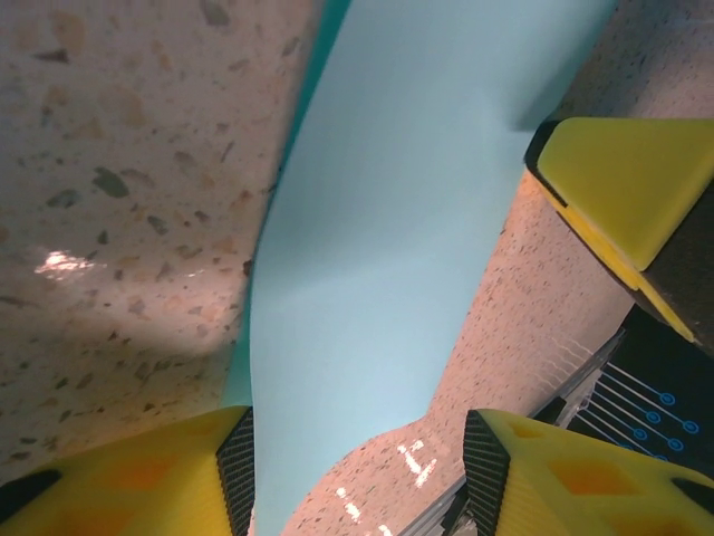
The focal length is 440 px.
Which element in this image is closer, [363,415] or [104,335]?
[104,335]

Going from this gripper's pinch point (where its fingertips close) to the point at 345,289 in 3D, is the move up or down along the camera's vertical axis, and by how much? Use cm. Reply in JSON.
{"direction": "up", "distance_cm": 2.9}

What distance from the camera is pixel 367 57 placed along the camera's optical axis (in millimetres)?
77

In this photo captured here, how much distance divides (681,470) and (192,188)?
3.34 inches

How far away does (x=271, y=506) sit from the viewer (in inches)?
5.48

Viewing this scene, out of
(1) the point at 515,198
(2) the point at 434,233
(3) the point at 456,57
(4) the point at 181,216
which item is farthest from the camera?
(1) the point at 515,198

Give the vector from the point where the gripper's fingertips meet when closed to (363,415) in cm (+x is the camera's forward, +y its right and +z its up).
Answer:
(5.9, 0.1, -1.8)

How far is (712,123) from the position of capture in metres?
0.09

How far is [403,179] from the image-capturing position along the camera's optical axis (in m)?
0.10

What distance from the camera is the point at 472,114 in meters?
0.11

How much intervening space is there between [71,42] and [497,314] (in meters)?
0.18

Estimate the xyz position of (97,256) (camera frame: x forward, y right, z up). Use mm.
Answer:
(62, -37, 2)

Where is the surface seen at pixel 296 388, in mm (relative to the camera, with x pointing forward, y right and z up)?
(114, -16, -32)

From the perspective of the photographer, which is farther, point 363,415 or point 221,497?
point 363,415

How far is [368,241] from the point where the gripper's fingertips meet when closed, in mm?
42

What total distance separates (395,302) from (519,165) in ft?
0.20

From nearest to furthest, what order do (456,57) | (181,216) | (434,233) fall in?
(181,216), (456,57), (434,233)

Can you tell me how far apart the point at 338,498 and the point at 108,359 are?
13.6 centimetres

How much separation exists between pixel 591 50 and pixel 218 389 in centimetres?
14.4

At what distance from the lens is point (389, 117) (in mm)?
88

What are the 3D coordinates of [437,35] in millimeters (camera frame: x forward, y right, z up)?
(86, 16, 46)

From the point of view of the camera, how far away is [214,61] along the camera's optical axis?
60mm

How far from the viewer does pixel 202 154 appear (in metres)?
0.07

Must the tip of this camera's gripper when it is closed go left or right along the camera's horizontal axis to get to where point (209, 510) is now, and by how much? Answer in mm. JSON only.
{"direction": "left", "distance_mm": 24}

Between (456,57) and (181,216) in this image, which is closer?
(181,216)

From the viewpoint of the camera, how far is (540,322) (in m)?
0.26

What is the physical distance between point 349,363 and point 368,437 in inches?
2.10
